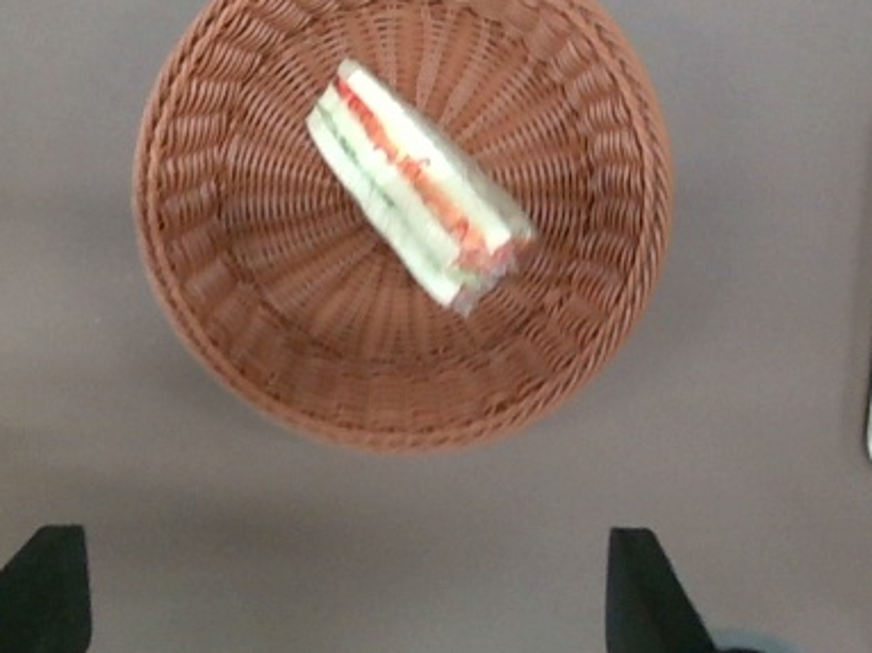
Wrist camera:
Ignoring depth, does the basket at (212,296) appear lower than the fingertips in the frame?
no
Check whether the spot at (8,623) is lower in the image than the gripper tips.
yes
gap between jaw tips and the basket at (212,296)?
approx. 37.1 centimetres
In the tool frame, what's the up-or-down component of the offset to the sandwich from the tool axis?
4.2 centimetres up
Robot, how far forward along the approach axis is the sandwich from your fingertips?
approx. 28.1 centimetres
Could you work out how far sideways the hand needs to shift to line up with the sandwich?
1.3 centimetres to the right
